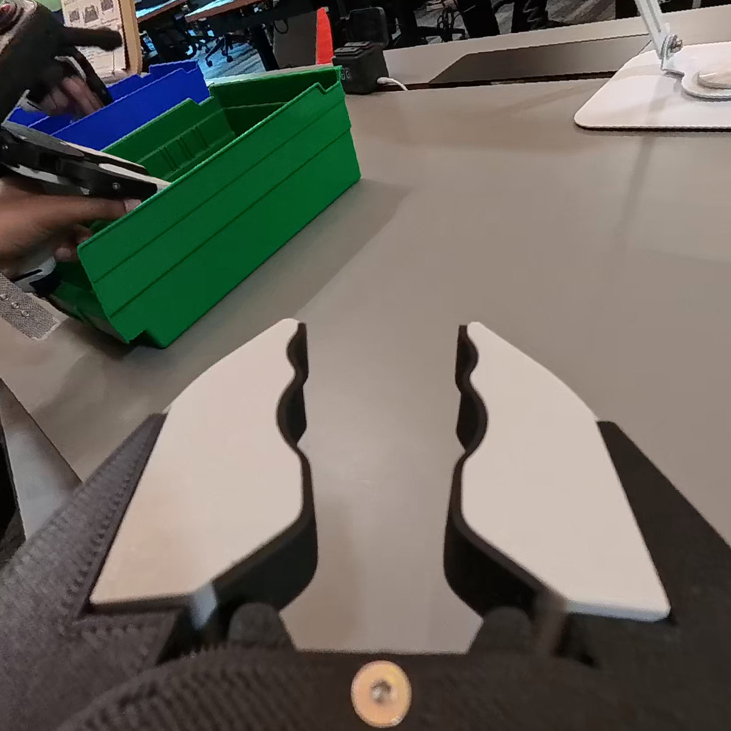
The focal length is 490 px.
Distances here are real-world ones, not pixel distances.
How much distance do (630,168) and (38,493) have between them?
0.482m

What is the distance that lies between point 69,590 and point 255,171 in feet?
1.268

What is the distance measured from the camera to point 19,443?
0.393m

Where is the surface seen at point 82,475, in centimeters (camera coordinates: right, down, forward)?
(-17.9, 7.0, 32.3)

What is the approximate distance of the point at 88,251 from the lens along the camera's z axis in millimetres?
327

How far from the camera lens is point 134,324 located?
1.206 ft

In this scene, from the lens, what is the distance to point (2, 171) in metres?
0.363

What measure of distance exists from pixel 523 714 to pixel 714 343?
247 mm

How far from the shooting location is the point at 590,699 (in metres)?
0.050

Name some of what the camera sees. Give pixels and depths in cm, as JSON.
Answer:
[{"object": "bare grey table", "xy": [686, 306], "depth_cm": 25.6}, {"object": "green bin", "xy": [230, 205], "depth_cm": 39.3}]

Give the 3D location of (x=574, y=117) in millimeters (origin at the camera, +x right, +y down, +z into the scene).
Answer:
(198, -234, 450)

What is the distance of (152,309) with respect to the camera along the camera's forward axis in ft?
1.230

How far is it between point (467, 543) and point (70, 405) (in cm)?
39.6

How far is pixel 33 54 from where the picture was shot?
318 millimetres

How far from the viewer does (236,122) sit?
0.572 m
